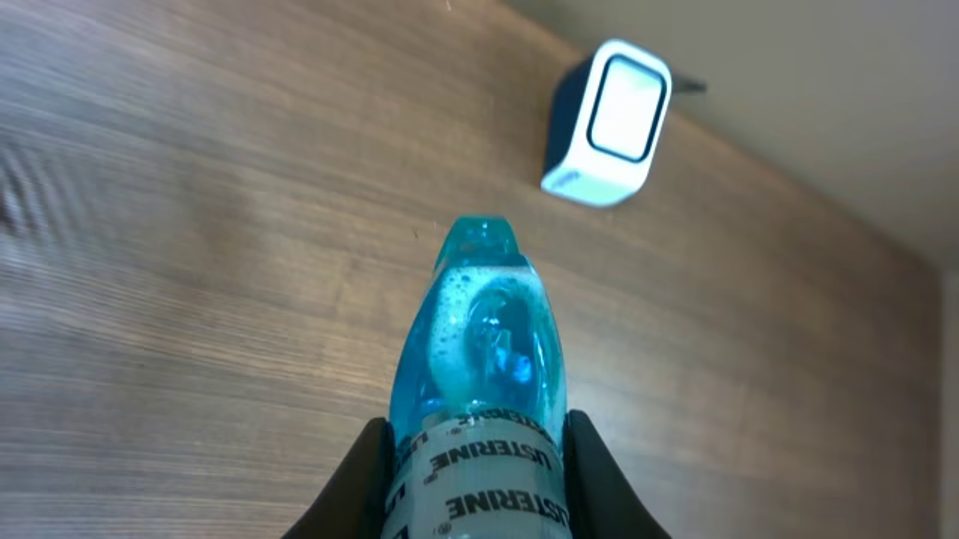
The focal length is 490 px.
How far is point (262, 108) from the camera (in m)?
0.364
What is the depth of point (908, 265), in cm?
78.8
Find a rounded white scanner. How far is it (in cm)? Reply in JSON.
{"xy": [610, 99], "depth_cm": 41.5}
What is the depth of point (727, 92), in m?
0.541
